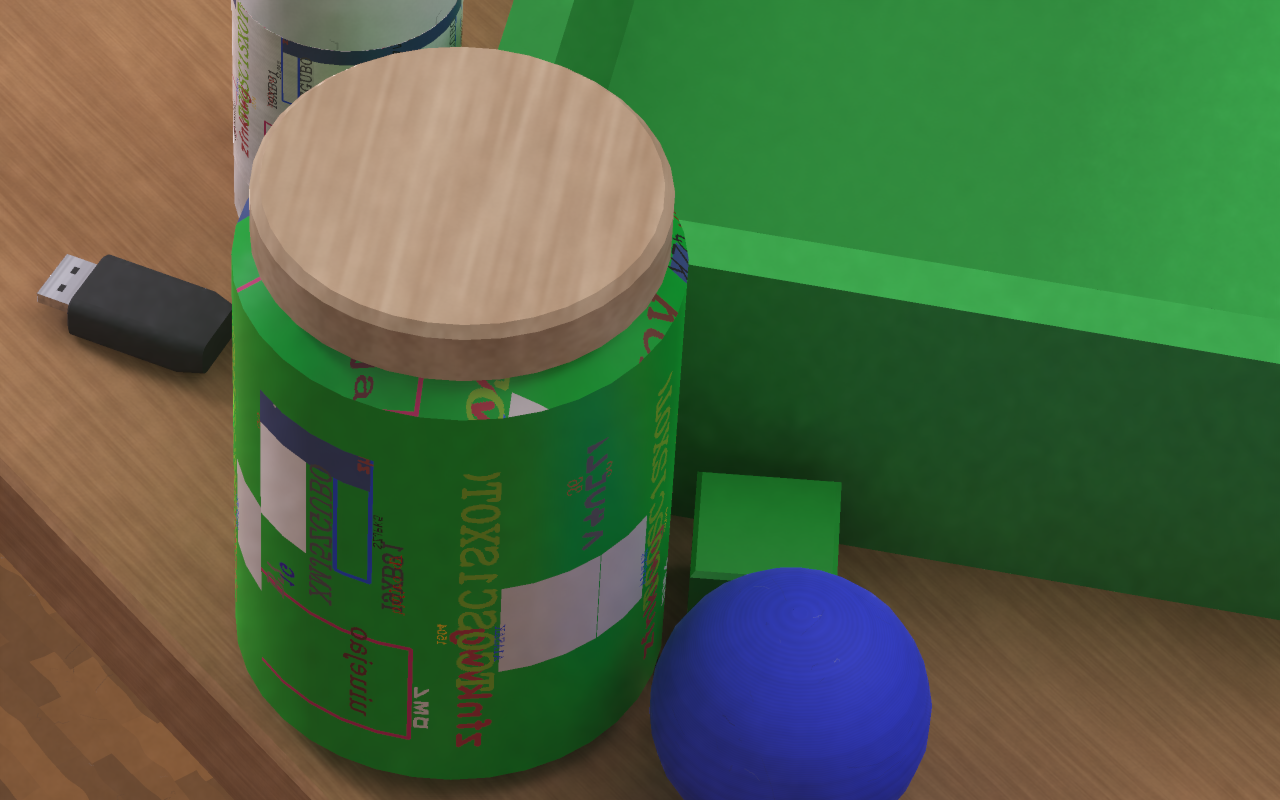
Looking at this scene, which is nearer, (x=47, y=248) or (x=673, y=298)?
(x=673, y=298)

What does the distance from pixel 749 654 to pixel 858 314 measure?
85mm

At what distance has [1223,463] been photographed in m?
1.136

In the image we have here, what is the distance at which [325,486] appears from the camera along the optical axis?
1.065 meters

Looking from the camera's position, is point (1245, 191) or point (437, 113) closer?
point (437, 113)

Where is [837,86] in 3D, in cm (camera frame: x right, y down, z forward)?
(4.6, -7.3, 127.3)

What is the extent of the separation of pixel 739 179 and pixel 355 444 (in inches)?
8.66

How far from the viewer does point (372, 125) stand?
42.05 inches

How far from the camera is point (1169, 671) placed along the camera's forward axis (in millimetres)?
1153

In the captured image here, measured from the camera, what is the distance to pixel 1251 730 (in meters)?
1.143

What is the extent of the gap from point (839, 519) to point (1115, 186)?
15.1cm

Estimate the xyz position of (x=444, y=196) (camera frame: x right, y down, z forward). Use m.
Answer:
(-0.038, -0.039, 1.055)

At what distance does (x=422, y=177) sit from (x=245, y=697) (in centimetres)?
13.7

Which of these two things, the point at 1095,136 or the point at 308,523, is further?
the point at 1095,136

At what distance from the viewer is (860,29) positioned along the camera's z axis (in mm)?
1287

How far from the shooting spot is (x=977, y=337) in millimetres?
1124

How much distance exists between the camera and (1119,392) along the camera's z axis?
112.7cm
